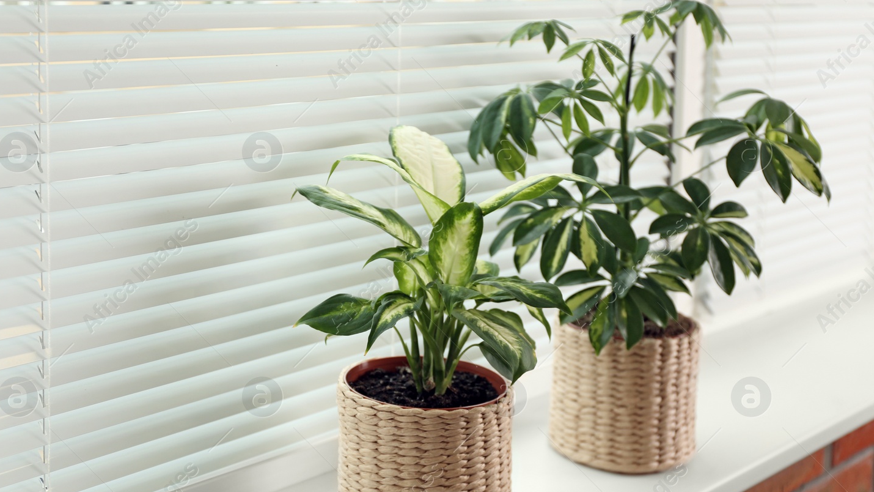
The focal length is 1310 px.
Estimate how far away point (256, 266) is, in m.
1.20
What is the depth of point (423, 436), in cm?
109.3
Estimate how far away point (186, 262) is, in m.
1.15
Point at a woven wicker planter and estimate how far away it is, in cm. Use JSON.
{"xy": [423, 477], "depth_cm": 109.9}
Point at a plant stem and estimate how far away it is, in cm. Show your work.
Location: (626, 141)
Opposite edges: (624, 262), (632, 35)
Span in pixels = sqrt((632 - 624)**2 + (262 - 35)**2) = 227 px
Physical span ~ 22.5 cm
Depth = focal length * physical span / span in pixels = 1310 * 22.5 / 227 = 129.8 cm
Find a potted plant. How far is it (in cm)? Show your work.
Location: (617, 258)
Opposite edges: (624, 469), (640, 11)
Span in pixels = sqrt((640 - 624)**2 + (469 - 11)**2) = 458 px
Physical span ~ 44.4 cm
Depth = focal length * physical span / span in pixels = 1310 * 44.4 / 458 = 127.0 cm
